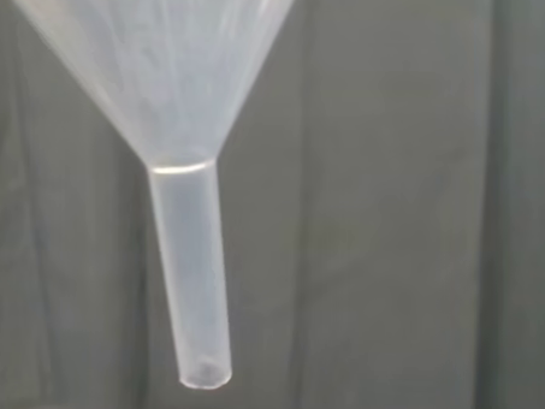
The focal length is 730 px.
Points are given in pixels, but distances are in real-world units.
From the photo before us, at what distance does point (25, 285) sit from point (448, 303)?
607mm

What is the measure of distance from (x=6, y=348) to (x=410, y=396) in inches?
23.61

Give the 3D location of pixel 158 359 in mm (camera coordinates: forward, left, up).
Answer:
(1087, 170, -230)

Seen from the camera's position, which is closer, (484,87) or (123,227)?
(484,87)

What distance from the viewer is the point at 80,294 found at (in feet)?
3.52

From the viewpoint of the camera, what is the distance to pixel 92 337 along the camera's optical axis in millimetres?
1084

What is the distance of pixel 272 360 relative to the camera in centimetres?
103.2

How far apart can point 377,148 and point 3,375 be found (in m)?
0.66

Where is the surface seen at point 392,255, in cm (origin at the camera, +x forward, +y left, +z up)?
(97.4, -16.0, -6.8)

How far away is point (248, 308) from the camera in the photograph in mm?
1028

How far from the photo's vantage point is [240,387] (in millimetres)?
1054

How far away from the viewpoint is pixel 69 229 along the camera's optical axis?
3.465 feet

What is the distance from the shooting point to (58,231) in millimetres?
1060

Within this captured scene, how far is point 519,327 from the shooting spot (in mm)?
967

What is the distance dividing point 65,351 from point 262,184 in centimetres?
40.3

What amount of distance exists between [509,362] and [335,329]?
0.773ft

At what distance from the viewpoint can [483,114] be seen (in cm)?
91.5

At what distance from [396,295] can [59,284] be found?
487mm

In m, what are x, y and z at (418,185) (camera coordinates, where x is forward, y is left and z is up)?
(0.946, -0.188, 0.024)

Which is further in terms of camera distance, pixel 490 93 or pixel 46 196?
pixel 46 196
